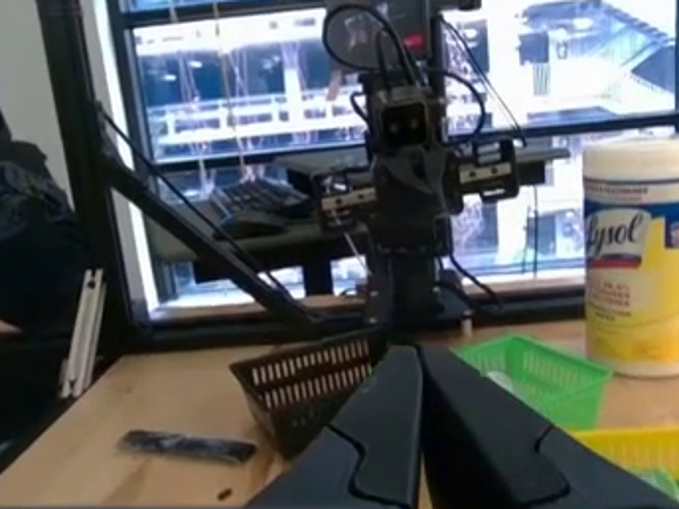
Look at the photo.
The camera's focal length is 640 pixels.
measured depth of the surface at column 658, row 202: 52.5 cm
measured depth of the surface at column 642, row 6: 335.4 cm
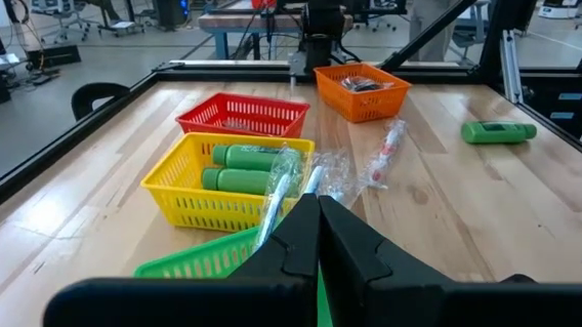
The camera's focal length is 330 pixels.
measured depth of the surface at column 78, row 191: 45.5 cm
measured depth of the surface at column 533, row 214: 40.0 cm
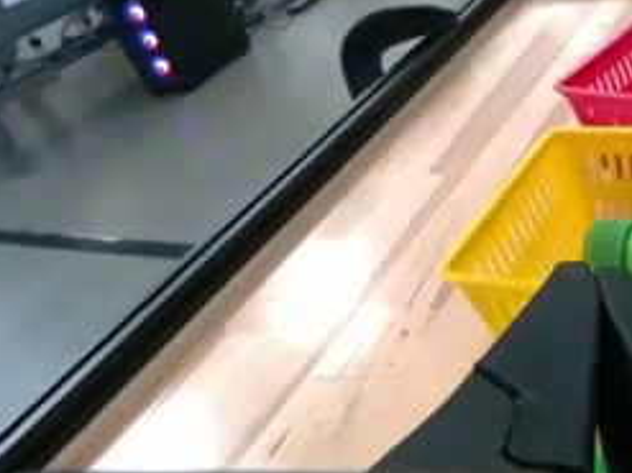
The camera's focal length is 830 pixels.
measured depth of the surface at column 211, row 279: 55.3 cm
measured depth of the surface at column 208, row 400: 46.3 cm
